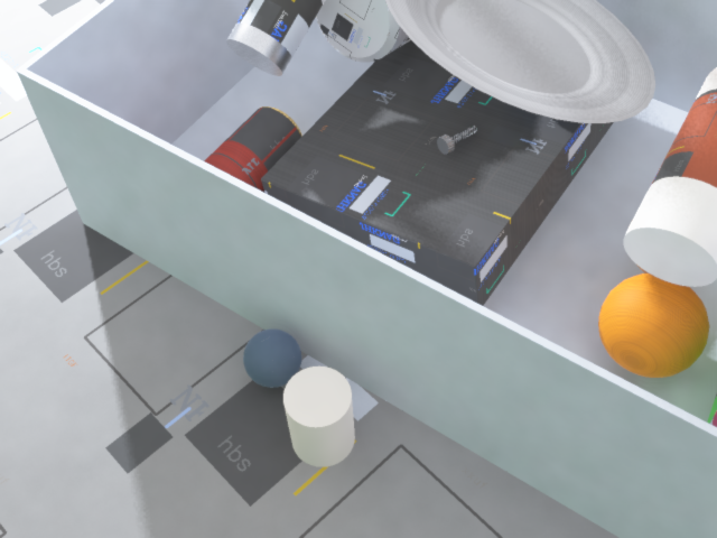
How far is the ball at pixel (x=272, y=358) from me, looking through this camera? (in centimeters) ~63.9 cm
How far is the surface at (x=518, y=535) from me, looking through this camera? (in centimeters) ~59.9 cm
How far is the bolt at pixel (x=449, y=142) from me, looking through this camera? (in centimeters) ~69.5 cm
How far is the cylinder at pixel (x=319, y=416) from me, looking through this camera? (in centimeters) ~58.6 cm
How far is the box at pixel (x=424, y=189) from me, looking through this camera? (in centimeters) ~68.4 cm
